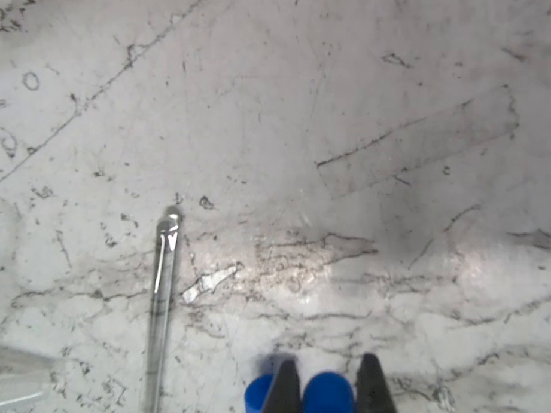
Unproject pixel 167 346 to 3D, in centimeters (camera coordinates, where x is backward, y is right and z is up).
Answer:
(-15.6, -3.7, -4.6)

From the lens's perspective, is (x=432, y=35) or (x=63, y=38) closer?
(x=432, y=35)

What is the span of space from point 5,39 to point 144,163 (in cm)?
5.5

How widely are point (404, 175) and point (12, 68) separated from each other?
126mm

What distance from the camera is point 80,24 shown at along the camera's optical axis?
0.12 m

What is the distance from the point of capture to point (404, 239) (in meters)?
0.12

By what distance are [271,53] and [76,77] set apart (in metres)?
0.06

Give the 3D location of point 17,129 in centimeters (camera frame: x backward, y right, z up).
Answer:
(-14.0, -8.4, 2.5)

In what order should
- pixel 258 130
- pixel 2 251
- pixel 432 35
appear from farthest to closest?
pixel 2 251, pixel 258 130, pixel 432 35

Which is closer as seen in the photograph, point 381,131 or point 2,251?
point 381,131

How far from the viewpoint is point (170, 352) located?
15.6cm

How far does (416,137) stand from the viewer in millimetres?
110

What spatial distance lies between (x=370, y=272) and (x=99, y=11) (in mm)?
111

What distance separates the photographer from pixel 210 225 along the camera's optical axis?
13.5cm

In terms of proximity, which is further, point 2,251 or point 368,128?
point 2,251

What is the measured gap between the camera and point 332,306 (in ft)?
0.44

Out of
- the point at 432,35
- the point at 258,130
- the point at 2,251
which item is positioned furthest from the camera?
the point at 2,251

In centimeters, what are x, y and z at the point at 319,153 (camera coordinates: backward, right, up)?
(-11.9, 1.4, 1.5)

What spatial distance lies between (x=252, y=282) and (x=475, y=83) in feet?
0.30

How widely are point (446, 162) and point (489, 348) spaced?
6.0cm

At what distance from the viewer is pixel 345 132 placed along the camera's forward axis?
11.5 cm

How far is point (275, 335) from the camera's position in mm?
144

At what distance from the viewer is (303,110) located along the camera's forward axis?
11.6cm
